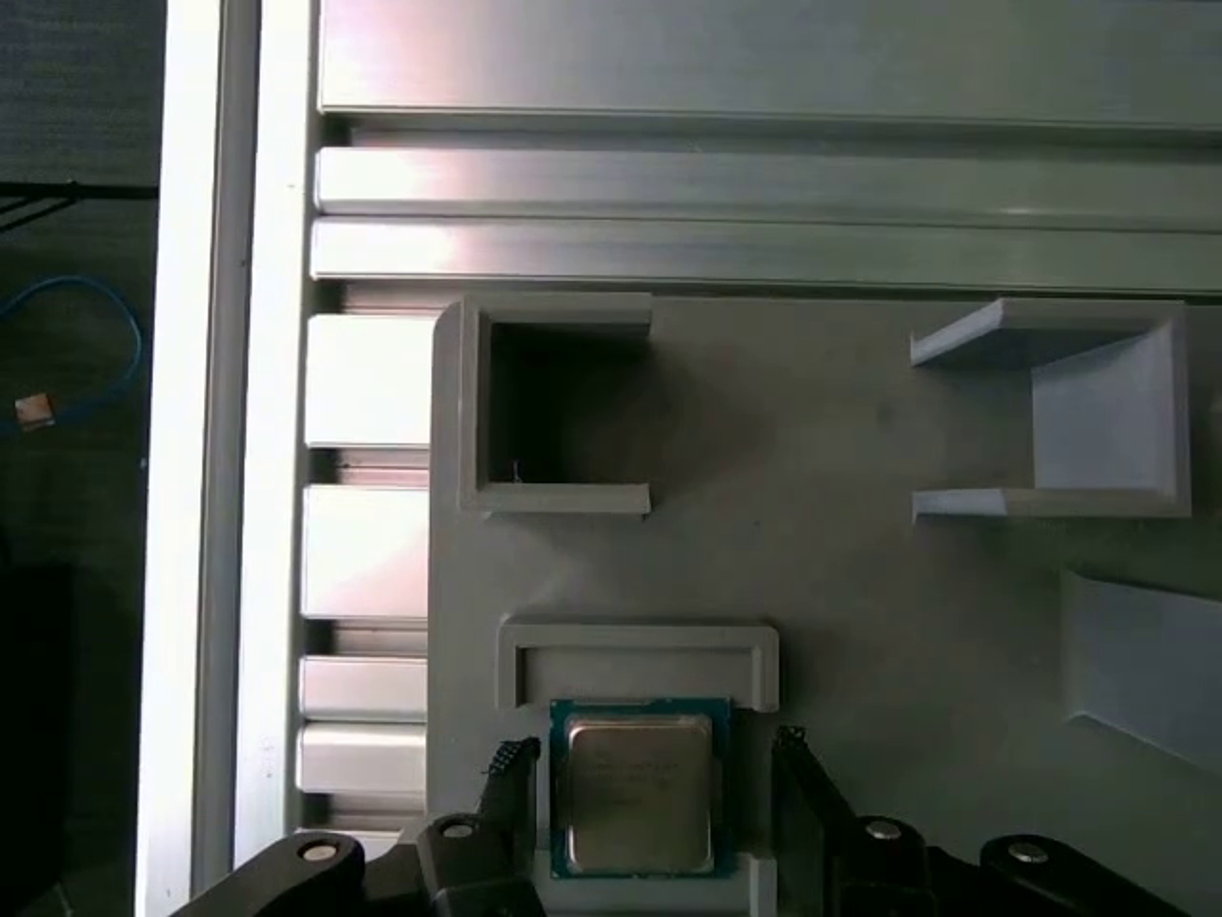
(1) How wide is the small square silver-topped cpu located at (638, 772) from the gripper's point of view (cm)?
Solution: 3.0 cm.
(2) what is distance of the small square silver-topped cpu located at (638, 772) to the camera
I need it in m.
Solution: 0.153 m.
